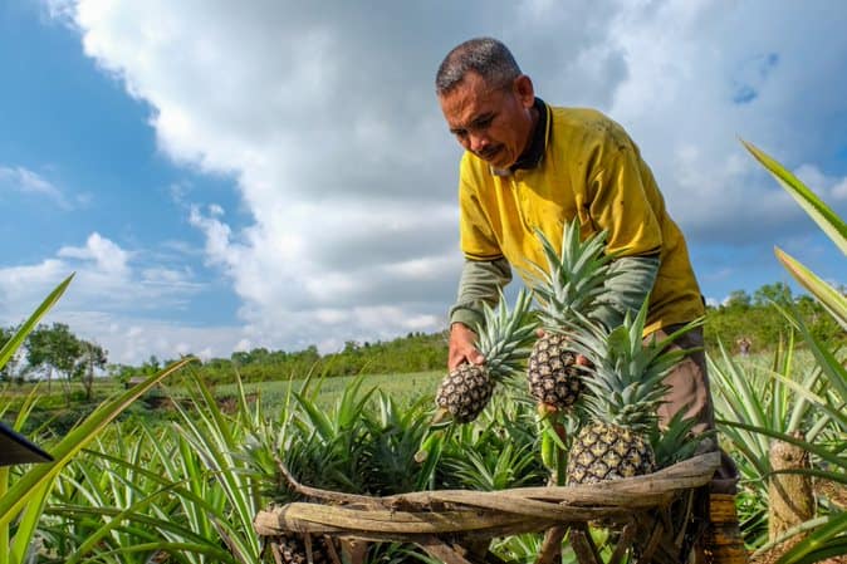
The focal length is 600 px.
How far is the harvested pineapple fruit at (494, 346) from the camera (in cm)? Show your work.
Edge pixels: (528, 290), (454, 423)
True size ≈ 39.5 cm
Size in the image = sqrt((528 - 454)^2 + (423 - 290)^2) = 152 px
Distance = focal length * true size / size in the image = 600 * 39.5 / 152 = 155.9 cm
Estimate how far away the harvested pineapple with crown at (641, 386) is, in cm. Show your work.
Edge pixels: (643, 305), (642, 475)
True size ≈ 34.0 cm
Size in the image = sqrt((643 - 642)^2 + (475 - 305)^2) = 170 px
Distance = focal length * true size / size in the image = 600 * 34.0 / 170 = 120.0 cm
